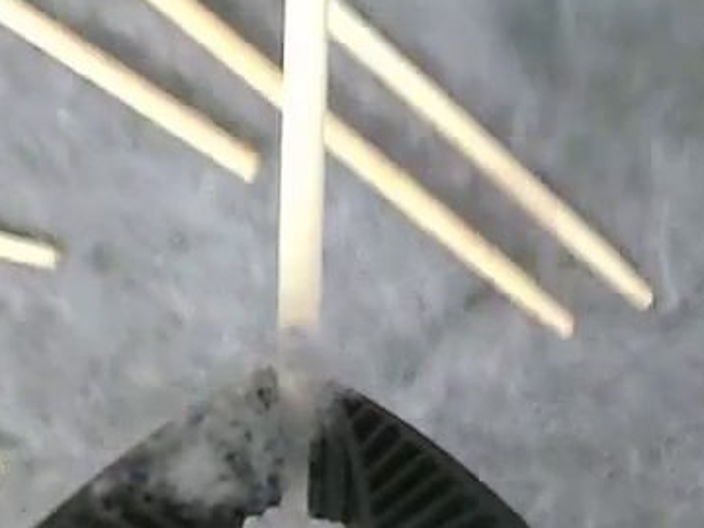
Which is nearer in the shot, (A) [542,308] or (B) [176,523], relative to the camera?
(B) [176,523]

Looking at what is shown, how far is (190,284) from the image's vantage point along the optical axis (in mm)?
187

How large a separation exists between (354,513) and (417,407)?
3.41 inches

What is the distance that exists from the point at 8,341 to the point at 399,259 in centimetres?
8.6

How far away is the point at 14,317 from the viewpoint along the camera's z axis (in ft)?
0.622

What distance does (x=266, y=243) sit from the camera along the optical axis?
184mm

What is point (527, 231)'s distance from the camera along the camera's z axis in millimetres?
180

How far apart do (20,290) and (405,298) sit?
8.2cm

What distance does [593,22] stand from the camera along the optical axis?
165 millimetres

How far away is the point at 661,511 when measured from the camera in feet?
0.672

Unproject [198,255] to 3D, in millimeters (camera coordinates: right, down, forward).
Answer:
(-32, -2, 185)

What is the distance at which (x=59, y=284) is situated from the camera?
0.187 meters

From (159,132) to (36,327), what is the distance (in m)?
0.052

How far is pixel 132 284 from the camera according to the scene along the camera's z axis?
0.614 ft

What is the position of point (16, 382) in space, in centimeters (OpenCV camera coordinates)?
(-7.4, 2.6, 19.5)

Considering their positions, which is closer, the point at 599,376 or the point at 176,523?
the point at 176,523

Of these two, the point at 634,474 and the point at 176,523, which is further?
the point at 634,474

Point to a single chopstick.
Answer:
(306, 87)
